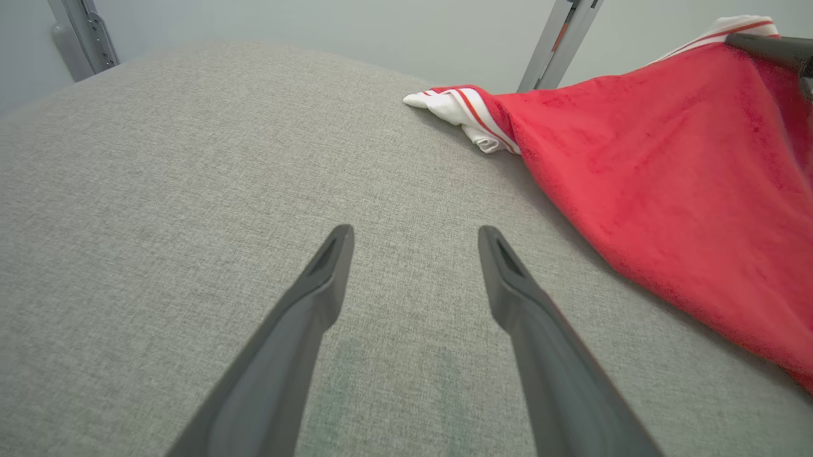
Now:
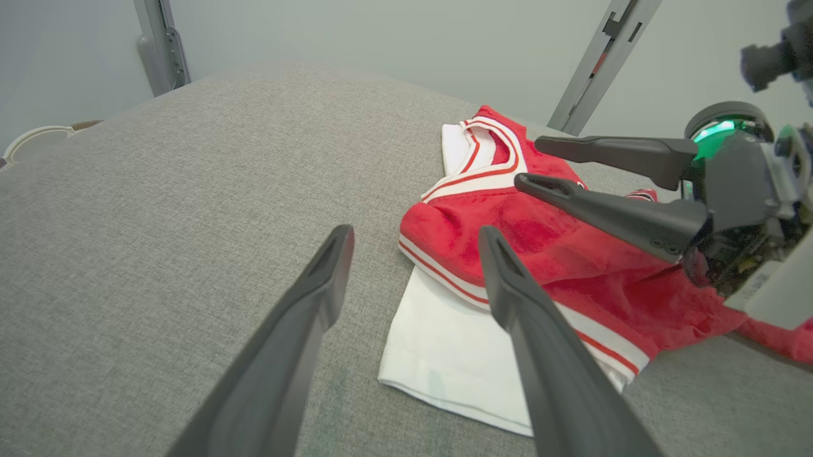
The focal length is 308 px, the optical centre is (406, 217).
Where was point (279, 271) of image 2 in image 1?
[175, 307]
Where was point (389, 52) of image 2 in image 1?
[339, 29]
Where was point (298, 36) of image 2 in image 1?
[237, 15]
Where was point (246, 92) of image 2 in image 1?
[155, 81]
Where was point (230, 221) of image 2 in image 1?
[115, 246]
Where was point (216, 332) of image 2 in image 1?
[90, 396]
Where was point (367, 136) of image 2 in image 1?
[299, 124]
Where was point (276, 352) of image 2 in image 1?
on the gripper
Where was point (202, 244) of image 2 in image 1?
[76, 279]
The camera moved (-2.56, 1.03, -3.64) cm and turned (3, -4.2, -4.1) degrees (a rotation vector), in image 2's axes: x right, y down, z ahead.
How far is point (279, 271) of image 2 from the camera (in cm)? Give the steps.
Match in image 1: (175, 307)
Lens distortion: small
Without the rotation = (175, 307) rotated by (-3, 4.2, 4.1) degrees = (199, 304)
Disparity in x = 199 − 279 = -80 px
Pixels from centre = 199 − 406 = -207 px
Depth = (focal length × move right − pixels from centre × move ahead) / disparity = (308 × (-2.56) − (-207) × (-3.64)) / (-80) = (-788.48 − 753.48) / (-80) = -1541.96 / (-80) = 19.3 cm
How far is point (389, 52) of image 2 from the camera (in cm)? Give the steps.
Match in image 1: (339, 29)
Lens distortion: small
Without the rotation = (339, 29) rotated by (-3, 4.2, 4.1) degrees = (376, 49)
Disparity in x = 376 − 389 = -13 px
Pixels from centre = 376 − 406 = -30 px
Depth = (focal length × move right − pixels from centre × move ahead) / disparity = (308 × (-2.56) − (-30) × (-3.64)) / (-13) = (-788.48 − 109.2) / (-13) = -897.68 / (-13) = 69.1 cm
